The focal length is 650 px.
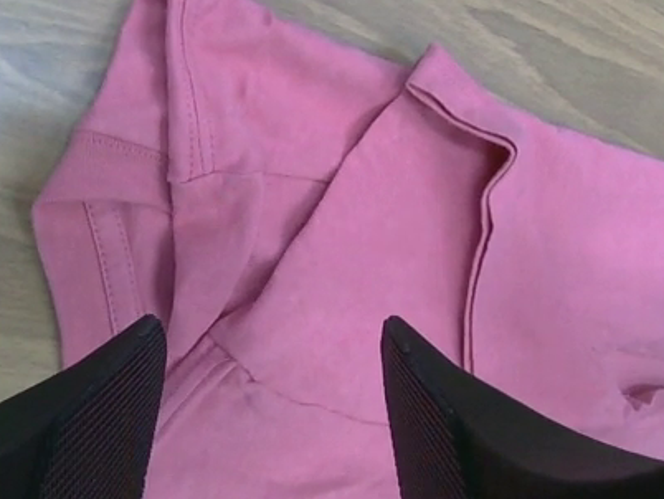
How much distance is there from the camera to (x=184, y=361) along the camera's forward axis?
22.6 cm

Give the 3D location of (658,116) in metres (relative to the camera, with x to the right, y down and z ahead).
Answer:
(0.166, -0.068, 0.337)

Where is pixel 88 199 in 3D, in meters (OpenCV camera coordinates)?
(-0.078, -0.016, 0.202)

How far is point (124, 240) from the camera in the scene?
0.22 m

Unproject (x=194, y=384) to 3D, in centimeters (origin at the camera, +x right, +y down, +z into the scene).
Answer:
(-4.9, 4.7, 22.6)

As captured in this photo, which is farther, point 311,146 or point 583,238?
point 583,238

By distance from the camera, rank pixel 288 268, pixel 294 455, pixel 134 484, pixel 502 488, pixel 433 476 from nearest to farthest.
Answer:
pixel 502 488 < pixel 433 476 < pixel 134 484 < pixel 288 268 < pixel 294 455

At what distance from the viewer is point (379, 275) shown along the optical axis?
0.26 m

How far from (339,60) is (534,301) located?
143 millimetres

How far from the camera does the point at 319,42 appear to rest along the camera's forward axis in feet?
0.78

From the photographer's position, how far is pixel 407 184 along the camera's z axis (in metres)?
0.26

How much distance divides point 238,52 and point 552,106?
156 millimetres

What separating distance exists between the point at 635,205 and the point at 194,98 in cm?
23.0

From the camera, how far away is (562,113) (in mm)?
306

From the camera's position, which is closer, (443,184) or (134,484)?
(134,484)

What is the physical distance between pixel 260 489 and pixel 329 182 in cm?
12.2

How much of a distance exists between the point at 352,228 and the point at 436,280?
49 mm

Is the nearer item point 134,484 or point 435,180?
point 134,484

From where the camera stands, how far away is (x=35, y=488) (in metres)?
0.08

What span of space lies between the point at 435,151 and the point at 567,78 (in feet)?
0.29

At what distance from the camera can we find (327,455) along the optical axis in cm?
26.4

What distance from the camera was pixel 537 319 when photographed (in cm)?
30.4

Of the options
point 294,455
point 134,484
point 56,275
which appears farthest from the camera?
point 294,455
